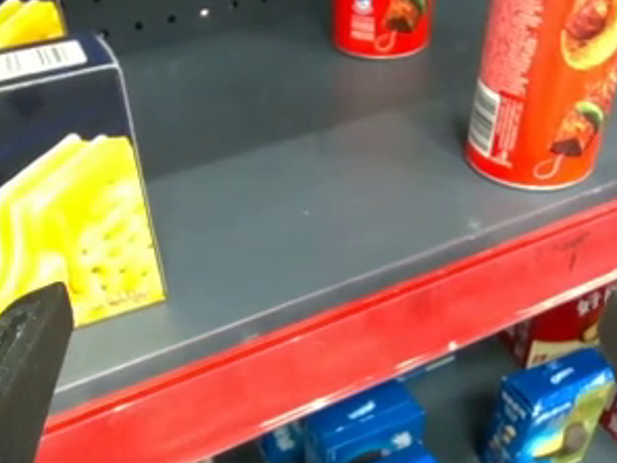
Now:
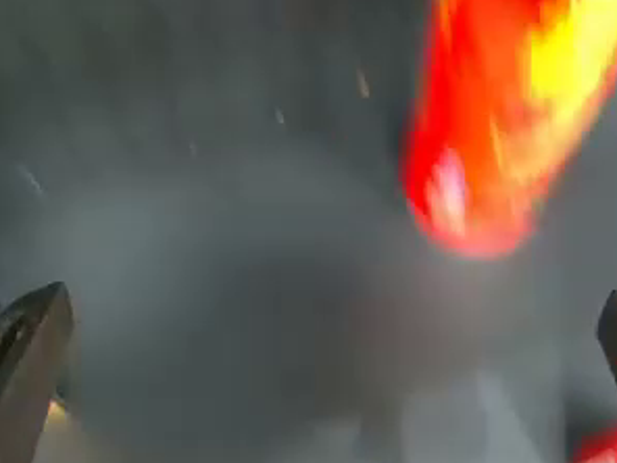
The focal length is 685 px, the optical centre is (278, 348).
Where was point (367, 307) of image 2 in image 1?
[314, 80]
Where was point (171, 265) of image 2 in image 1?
[167, 75]
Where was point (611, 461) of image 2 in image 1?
[495, 77]
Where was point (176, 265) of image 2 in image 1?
[170, 75]
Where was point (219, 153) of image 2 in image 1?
[198, 24]
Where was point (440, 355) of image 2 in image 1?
[371, 95]
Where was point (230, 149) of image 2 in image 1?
[205, 22]
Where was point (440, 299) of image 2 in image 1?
[367, 74]
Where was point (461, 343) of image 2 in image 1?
[385, 89]
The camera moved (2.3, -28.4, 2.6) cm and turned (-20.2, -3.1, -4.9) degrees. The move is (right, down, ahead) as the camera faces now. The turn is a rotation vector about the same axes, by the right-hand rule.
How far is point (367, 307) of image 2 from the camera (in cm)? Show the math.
In image 1: (314, 80)
Lens distortion: small
Without the rotation = (314, 80) rotated by (20.2, 3.1, 4.9) degrees = (406, -255)
Disparity in y = -255 − 307 = -562 px
Pixels from centre = -255 − 348 = -603 px
Depth = (focal length × move down − pixels from centre × move ahead) / disparity = (685 × (-28.4) − (-603) × 2.6) / (-562) = (-19454 − (-1567.8)) / (-562) = -17886.2 / (-562) = 31.8 cm
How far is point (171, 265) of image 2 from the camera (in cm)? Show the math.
In image 1: (167, 75)
Lens distortion: small
Without the rotation = (167, 75) rotated by (20.2, 3.1, 4.9) degrees = (224, -273)
Disparity in y = -273 − 265 = -538 px
Pixels from centre = -273 − 348 = -621 px
Depth = (focal length × move down − pixels from centre × move ahead) / disparity = (685 × (-28.4) − (-621) × 2.6) / (-538) = (-19454 − (-1614.6)) / (-538) = -17839.4 / (-538) = 33.2 cm
